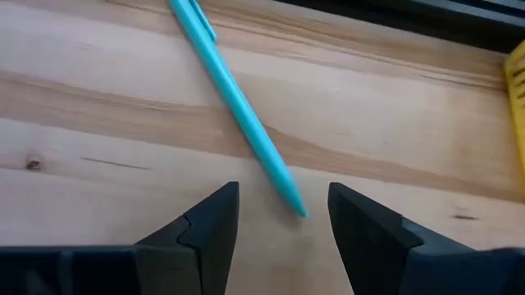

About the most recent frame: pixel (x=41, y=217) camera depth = 10.6 cm
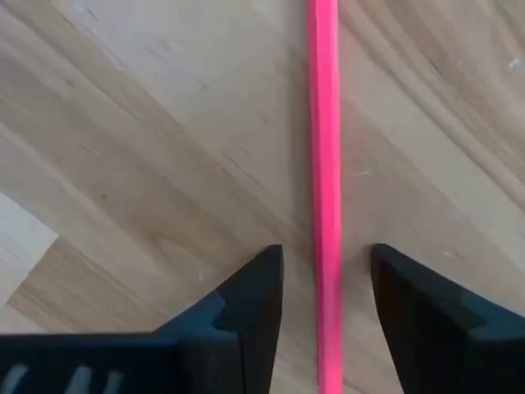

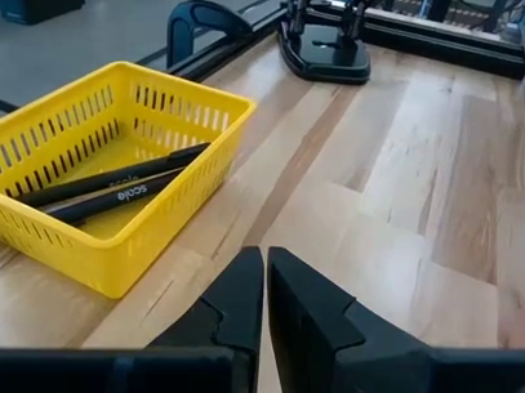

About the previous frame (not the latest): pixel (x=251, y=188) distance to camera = 9.7 cm
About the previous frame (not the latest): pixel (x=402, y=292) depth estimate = 7.8 cm
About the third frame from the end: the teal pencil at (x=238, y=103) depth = 12.5 cm
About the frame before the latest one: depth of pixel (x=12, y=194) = 10.3 cm
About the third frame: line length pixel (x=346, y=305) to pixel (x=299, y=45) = 46.3 cm
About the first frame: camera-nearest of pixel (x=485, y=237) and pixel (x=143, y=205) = pixel (x=143, y=205)
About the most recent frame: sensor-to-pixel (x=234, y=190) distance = 28.7 cm
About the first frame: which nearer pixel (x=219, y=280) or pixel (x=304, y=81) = pixel (x=219, y=280)
